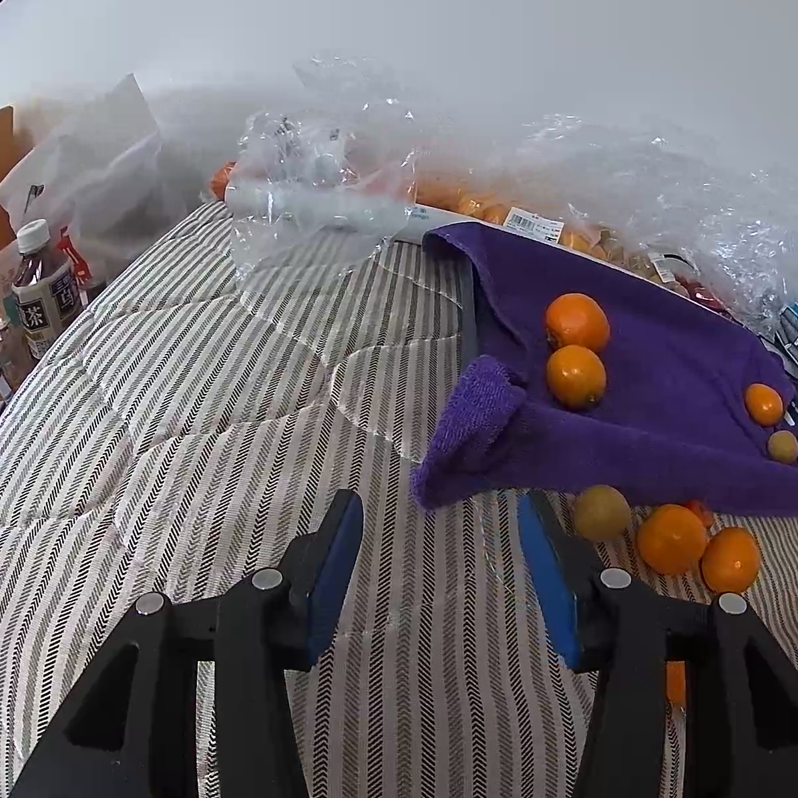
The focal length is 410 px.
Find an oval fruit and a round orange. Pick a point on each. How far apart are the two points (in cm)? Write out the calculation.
Oval fruit: pixel (731, 560), depth ≈ 14.3 cm
Round orange: pixel (575, 373), depth ≈ 20.5 cm
Gap across the image ≈ 10.9 cm
Depth gap = 20.5 − 14.3 = 6.2 cm
Total distance = √(gap across the image² + depth gap²) = √(10.9² + 6.2²) = 12.5 cm
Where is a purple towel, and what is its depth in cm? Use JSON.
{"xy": [646, 455], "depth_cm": 16.8}
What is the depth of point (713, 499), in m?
0.185
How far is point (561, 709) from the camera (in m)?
0.106
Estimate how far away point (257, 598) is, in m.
0.068
